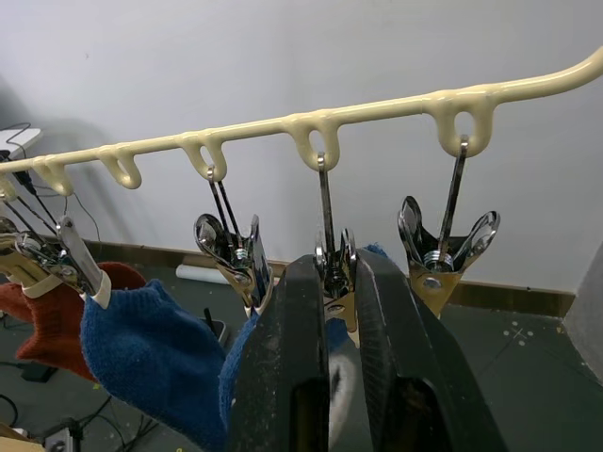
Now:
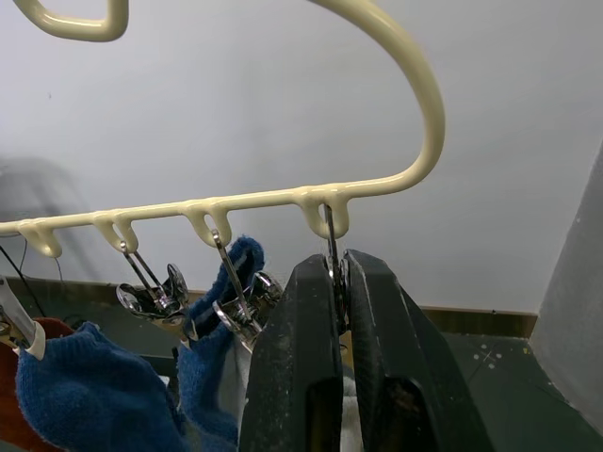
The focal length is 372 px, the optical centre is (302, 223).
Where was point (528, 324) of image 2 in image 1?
[564, 303]
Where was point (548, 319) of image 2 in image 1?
[587, 300]
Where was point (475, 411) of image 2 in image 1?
on the gripper
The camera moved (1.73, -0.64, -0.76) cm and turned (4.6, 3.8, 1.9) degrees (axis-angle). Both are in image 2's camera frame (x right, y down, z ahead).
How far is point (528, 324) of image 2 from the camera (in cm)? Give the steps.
In image 1: (564, 303)
Lens distortion: small
With the camera's turn undone = (564, 303) rotated by (-4.6, -3.8, -1.9) degrees = (536, 322)
Shift in x = 536 - 528 = 8 px, too small to triangulate
Depth by eye: about 97.7 cm
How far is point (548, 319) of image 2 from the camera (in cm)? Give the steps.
In image 1: (587, 300)
Lens distortion: small
With the camera's turn undone = (587, 300) rotated by (-4.6, -3.8, -1.9) degrees = (557, 318)
Shift in x = 557 - 548 = 9 px, too small to triangulate
Depth by eye: about 90.9 cm
